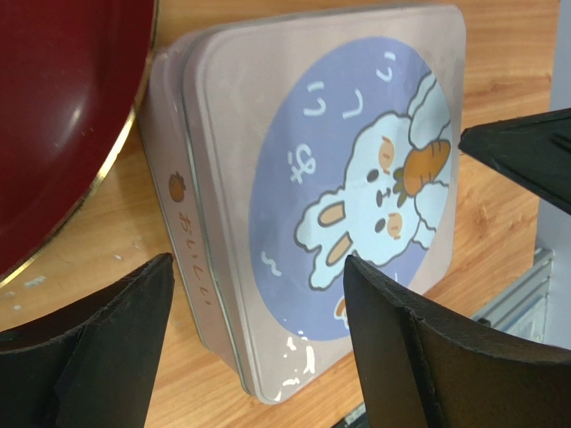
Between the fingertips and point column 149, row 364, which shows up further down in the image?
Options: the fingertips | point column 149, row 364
point column 149, row 364
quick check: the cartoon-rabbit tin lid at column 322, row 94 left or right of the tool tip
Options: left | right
right
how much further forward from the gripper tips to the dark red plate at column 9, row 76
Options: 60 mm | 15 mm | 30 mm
60 mm
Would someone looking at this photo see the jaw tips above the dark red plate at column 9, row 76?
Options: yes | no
no
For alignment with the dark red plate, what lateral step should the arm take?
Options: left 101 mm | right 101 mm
left 101 mm
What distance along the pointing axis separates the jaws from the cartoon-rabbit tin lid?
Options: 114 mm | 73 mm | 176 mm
73 mm
